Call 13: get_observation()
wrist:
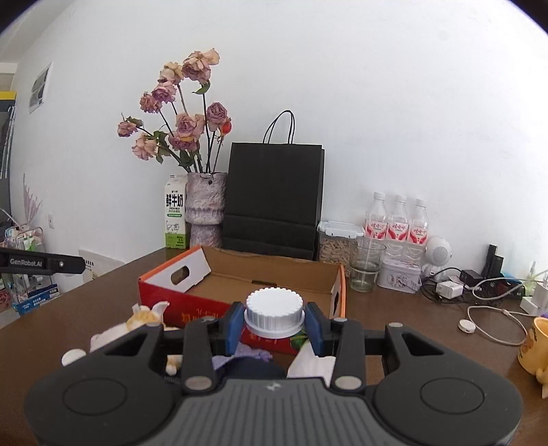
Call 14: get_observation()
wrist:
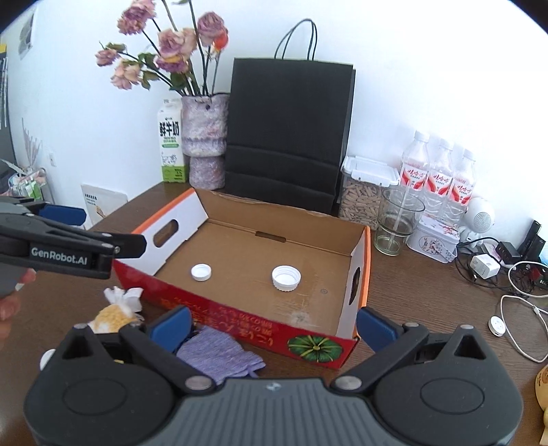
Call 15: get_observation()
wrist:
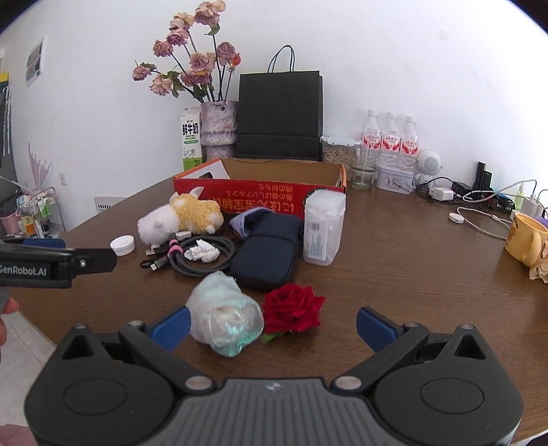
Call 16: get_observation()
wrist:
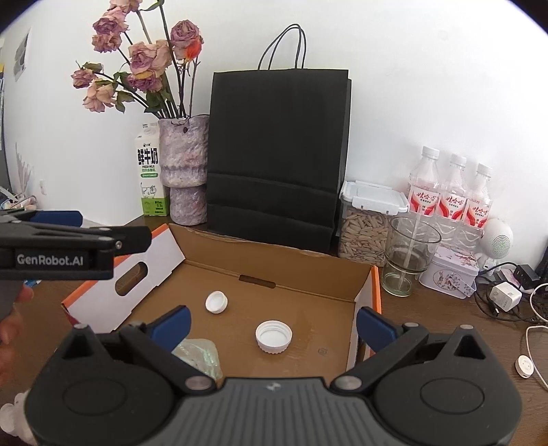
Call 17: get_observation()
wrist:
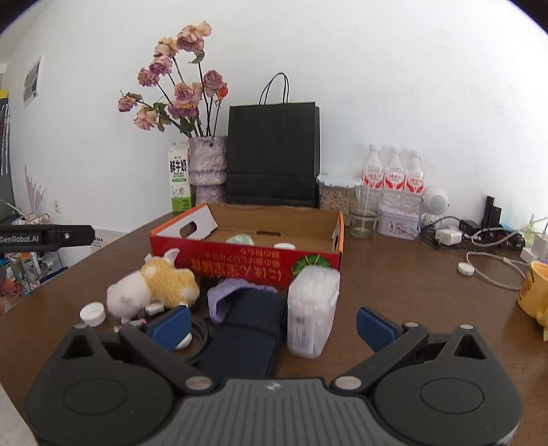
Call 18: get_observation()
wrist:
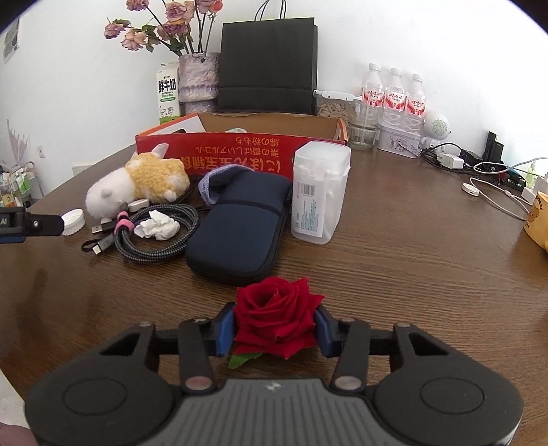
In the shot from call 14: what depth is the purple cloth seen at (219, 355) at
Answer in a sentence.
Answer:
Its depth is about 26.1 centimeters.
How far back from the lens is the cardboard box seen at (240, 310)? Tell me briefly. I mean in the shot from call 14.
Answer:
Approximately 24.8 centimeters.
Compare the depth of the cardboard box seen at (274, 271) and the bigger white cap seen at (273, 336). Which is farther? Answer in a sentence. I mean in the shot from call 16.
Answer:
The cardboard box sits farther back.
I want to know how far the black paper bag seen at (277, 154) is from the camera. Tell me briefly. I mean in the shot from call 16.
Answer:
About 40.7 centimeters from the camera.
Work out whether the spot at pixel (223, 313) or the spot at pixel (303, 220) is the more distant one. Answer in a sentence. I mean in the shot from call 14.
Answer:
The spot at pixel (303, 220) is the more distant one.
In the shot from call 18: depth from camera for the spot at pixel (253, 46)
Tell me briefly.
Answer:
Around 49.7 centimeters.
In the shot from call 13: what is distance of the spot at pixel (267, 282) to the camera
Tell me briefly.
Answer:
Depth: 56.9 centimeters.
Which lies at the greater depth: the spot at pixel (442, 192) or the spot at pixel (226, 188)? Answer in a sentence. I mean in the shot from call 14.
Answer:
The more distant is the spot at pixel (226, 188).
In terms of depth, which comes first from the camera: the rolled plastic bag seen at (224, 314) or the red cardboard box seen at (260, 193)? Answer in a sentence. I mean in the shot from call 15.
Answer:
The rolled plastic bag is closer to the camera.
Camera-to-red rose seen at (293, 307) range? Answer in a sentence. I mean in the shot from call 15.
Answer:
The depth is 21.4 centimeters.
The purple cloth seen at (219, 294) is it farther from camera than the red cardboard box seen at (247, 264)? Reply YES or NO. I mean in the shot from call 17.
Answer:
NO
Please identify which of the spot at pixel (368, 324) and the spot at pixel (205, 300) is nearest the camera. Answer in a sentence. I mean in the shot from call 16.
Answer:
The spot at pixel (368, 324) sits closer.
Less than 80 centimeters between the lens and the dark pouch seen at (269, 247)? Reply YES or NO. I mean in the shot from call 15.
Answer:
YES
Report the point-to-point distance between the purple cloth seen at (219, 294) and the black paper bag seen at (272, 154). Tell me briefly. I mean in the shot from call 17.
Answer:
47.2 centimeters or so.
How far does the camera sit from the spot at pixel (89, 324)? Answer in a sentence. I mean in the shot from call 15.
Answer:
It's about 21.9 centimeters away.
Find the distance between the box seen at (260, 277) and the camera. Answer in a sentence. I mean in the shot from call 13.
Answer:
I'd say 57.0 centimeters.
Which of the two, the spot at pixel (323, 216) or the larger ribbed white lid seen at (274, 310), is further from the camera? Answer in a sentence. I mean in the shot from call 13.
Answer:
The spot at pixel (323, 216) is the farther one.
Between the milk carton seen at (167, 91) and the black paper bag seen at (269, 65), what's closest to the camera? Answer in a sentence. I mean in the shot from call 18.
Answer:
I'd say the black paper bag.
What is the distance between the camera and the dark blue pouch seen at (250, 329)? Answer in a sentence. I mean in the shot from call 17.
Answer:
It's about 25.5 centimeters away.
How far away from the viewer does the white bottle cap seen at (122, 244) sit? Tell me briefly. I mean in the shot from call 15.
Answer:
Around 34.3 centimeters.
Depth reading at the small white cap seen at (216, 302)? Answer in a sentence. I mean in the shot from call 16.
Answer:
The small white cap seen at (216, 302) sits about 33.4 centimeters away.
